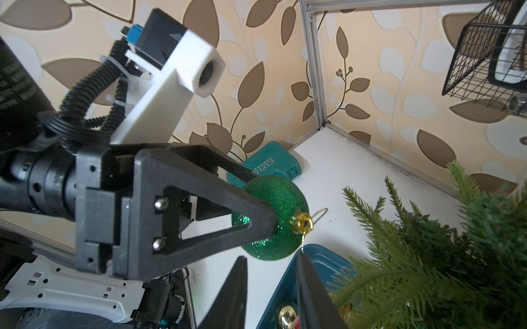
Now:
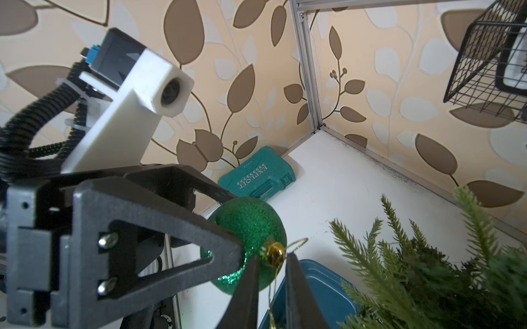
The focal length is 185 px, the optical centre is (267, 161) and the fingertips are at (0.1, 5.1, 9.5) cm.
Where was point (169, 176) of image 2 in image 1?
[197, 154]
